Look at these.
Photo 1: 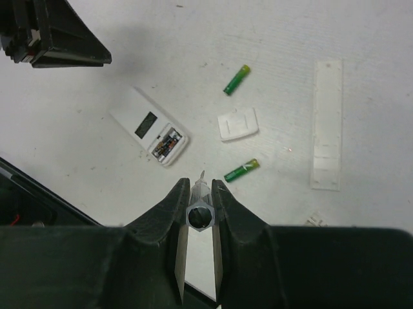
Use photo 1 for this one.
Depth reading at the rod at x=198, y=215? 106 millimetres
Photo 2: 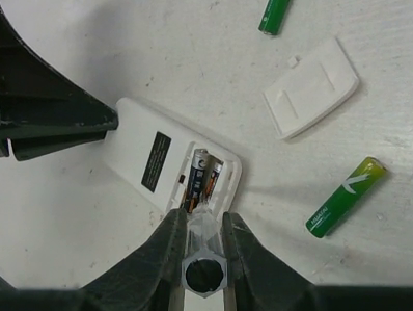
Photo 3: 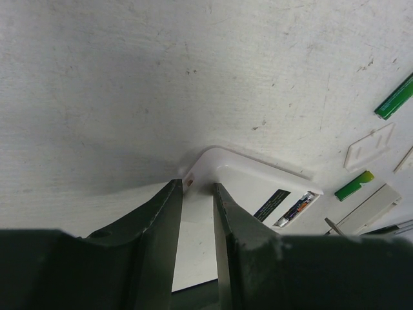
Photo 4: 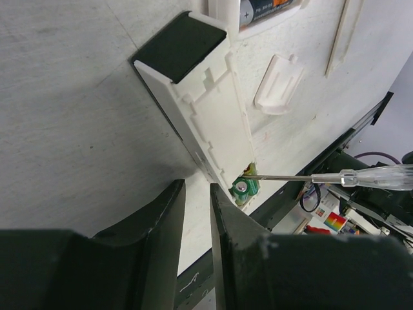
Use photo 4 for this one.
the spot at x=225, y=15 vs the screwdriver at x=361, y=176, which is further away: The screwdriver at x=361, y=176
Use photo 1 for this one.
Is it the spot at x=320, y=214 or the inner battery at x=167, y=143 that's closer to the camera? The spot at x=320, y=214
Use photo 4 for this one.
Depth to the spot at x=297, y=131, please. 262 millimetres
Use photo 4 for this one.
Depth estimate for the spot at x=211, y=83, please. 89 millimetres
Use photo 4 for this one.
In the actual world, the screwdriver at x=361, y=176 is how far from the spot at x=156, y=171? 108 millimetres
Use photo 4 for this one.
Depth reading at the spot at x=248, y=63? 137 millimetres
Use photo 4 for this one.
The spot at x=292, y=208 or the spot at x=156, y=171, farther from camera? The spot at x=292, y=208
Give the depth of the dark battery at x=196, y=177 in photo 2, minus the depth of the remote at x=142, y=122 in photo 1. -113 millimetres
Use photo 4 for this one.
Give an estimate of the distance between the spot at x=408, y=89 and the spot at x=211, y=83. 690 millimetres
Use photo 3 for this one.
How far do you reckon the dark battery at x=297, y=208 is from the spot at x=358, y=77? 108 millimetres
